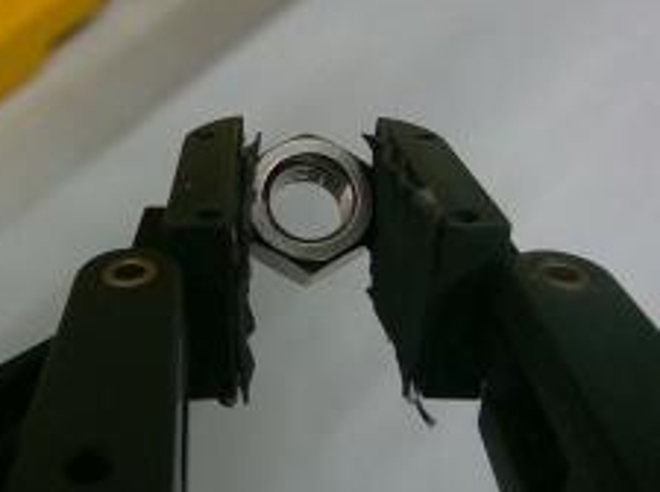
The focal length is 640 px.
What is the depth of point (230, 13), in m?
0.216
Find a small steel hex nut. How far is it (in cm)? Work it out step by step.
Position in the image: (306, 159)
Edges: (300, 136), (319, 269)
Size in pixels = sqrt((319 - 300)**2 + (269 - 136)**2) = 134 px
True size ~ 2.0 cm
Depth = focal length * true size / size in pixels = 640 * 2.0 / 134 = 9.6 cm
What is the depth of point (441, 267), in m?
0.075
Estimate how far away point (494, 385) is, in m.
0.074
